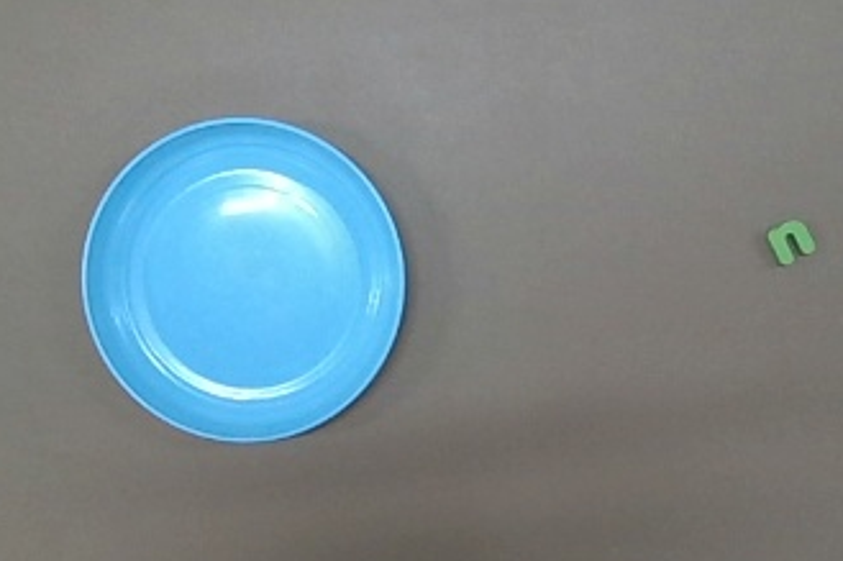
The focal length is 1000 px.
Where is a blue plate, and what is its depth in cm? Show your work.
Position in the image: (239, 249)
Opposite edges: (83, 279), (403, 279)
Size in pixels = 403 − 83 = 320 px
True size ≈ 19.7 cm
Depth = focal length × true size ÷ size in pixels = 1000 × 19.7 ÷ 320 = 61.6 cm
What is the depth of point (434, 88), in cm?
61.6
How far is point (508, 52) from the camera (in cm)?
61.3
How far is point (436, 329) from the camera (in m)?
0.625
